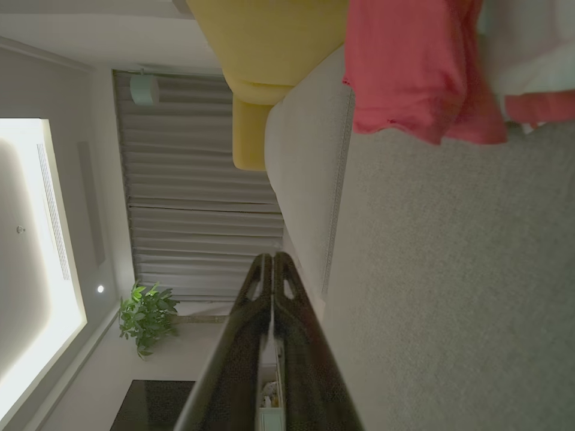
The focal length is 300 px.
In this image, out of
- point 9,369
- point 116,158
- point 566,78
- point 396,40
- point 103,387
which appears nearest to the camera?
point 566,78

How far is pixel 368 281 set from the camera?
0.277 m

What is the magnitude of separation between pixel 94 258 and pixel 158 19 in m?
2.999

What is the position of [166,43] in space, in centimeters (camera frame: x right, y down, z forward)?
(-83.7, -118.6, 206.0)

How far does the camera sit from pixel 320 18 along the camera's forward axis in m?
0.549

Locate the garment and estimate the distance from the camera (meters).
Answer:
(425, 78), 0.133 meters

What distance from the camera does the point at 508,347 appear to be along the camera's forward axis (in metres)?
0.134

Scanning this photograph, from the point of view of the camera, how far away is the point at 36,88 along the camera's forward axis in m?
2.489

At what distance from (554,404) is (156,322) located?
3.639 m

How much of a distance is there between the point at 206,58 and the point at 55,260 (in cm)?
245.8

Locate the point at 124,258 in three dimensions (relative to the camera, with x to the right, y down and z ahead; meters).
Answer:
(-2.201, 0.574, 3.814)

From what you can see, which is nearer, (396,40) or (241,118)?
(396,40)

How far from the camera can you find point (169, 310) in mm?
3350

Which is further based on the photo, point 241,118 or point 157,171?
point 157,171

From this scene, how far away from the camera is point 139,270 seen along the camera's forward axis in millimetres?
3929

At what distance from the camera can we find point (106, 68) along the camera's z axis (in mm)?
3204

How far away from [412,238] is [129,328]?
3787 millimetres

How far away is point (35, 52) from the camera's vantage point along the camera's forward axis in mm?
2291
